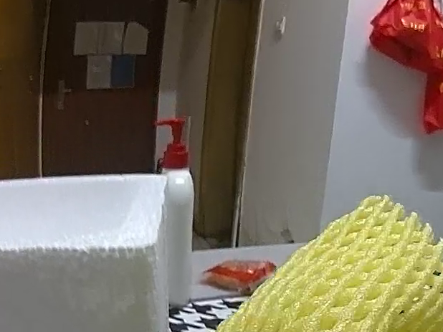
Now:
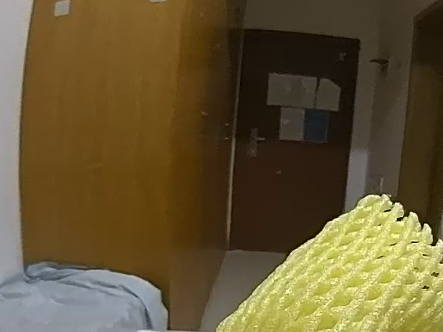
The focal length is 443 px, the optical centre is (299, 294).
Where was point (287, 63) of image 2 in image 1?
[95, 10]
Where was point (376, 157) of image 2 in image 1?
[183, 96]
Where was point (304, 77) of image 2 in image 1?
[111, 23]
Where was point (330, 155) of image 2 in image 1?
[138, 99]
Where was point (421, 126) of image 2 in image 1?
[226, 59]
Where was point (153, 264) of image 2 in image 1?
out of view
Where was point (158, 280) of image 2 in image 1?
out of view
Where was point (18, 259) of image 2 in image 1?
out of view
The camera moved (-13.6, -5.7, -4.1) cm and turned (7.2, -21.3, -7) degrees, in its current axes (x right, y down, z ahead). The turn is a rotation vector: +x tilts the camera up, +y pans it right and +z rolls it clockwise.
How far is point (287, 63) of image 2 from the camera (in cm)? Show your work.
In image 1: (95, 10)
Lens distortion: too large to triangulate
Estimated depth ≈ 355.2 cm
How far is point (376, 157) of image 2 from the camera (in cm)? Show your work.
In image 1: (183, 96)
Lens distortion: too large to triangulate
Estimated depth ≈ 355.8 cm
